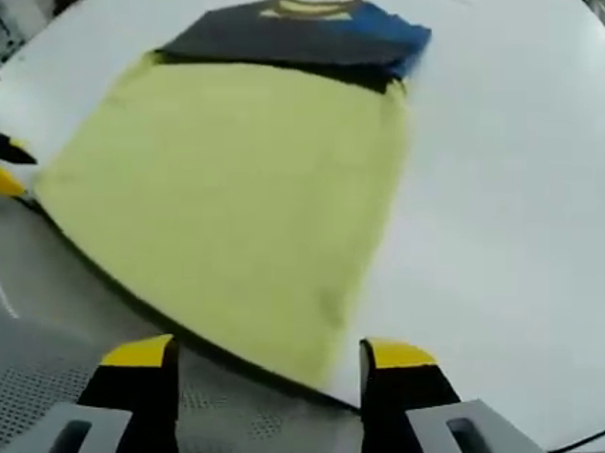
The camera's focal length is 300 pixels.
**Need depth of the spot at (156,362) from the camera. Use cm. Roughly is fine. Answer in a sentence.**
The distance from the camera to the spot at (156,362) is 8 cm.

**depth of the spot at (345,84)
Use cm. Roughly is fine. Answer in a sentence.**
In this image, the depth of the spot at (345,84) is roughly 25 cm.

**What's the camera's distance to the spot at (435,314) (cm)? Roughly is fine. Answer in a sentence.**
Looking through the camera, the spot at (435,314) is about 16 cm away.

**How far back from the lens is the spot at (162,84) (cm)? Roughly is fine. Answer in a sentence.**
The camera depth at the spot at (162,84) is 30 cm.

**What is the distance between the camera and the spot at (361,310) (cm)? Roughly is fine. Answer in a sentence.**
From the viewpoint of this photo, the spot at (361,310) is 17 cm away.

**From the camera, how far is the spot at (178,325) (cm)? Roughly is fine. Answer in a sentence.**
In camera coordinates, the spot at (178,325) has a depth of 18 cm.

